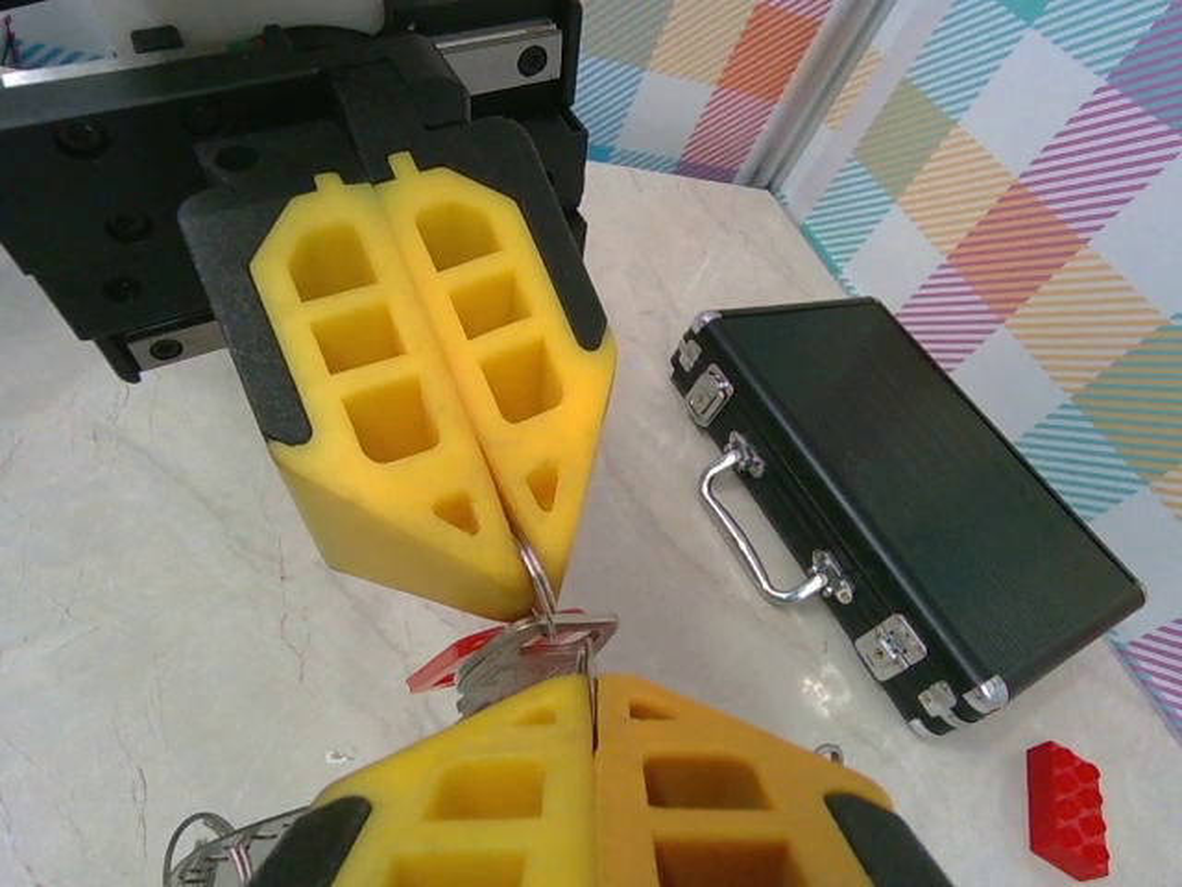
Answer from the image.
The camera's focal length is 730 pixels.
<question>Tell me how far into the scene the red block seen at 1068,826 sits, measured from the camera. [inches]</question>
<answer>15.5 in</answer>
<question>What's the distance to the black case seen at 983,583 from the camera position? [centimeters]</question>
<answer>42.2 cm</answer>
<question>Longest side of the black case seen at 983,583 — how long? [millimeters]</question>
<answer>290 mm</answer>
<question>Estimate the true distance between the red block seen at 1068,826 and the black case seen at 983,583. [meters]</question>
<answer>0.134 m</answer>
